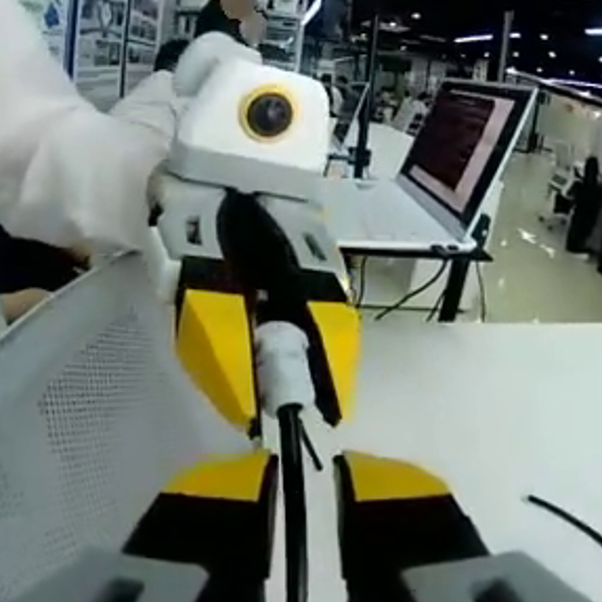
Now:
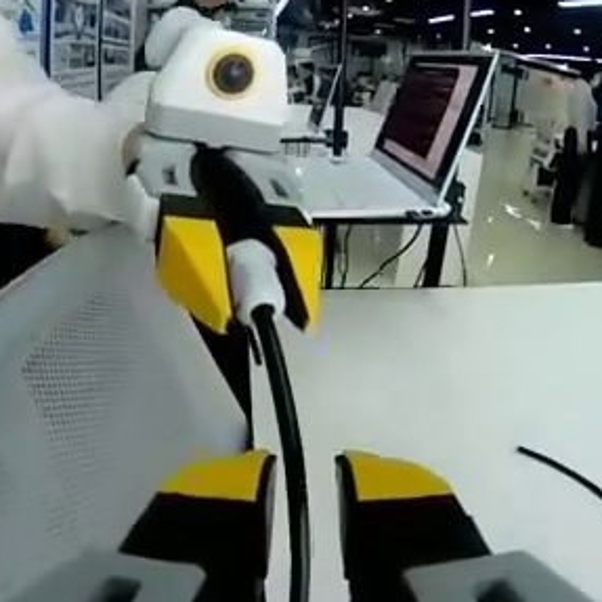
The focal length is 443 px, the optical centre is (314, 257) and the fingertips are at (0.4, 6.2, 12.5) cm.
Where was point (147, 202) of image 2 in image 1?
[168, 262]
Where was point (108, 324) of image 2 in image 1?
[121, 353]
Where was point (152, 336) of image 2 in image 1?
[167, 365]
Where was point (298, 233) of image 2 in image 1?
[334, 309]
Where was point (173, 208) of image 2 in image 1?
[195, 277]
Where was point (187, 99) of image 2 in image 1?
[218, 140]
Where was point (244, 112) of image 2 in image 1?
[279, 156]
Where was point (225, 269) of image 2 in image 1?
[251, 356]
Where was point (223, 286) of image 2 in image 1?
[248, 376]
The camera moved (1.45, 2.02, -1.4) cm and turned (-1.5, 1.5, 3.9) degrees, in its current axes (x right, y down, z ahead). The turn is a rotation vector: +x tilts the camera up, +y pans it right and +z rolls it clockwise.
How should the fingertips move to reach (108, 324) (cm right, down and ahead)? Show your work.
Same point in image 1: (121, 353)
Lens distortion: too large to triangulate
Depth by eye ≈ 27.3 cm
Right of the camera ≈ -13.9 cm
Down from the camera ≈ 4.5 cm
From the fingertips = (right, down, depth) − fingertips = (-13.9, 4.5, 27.3) − (0.4, 6.2, 12.5) = (-14.3, -1.7, 14.8) cm
Would closing now pinch that exact spot? no
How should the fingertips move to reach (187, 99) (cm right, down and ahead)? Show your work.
Same point in image 1: (218, 140)
Lens distortion: too large to triangulate
Depth by eye ≈ 20.9 cm
Right of the camera ≈ -6.4 cm
Down from the camera ≈ -8.0 cm
From the fingertips = (right, down, depth) − fingertips = (-6.4, -8.0, 20.9) − (0.4, 6.2, 12.5) = (-6.8, -14.2, 8.4) cm
Would closing now pinch that exact spot? no
